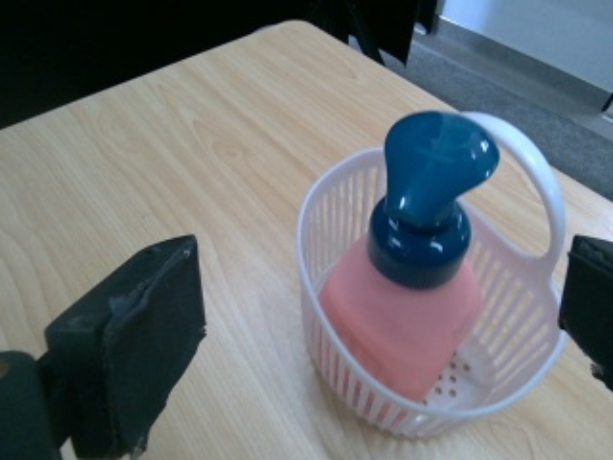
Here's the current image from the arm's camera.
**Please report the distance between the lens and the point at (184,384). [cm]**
25.0cm

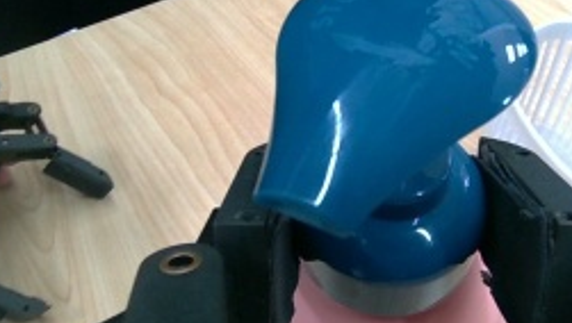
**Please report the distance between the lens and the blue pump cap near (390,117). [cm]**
5.8cm

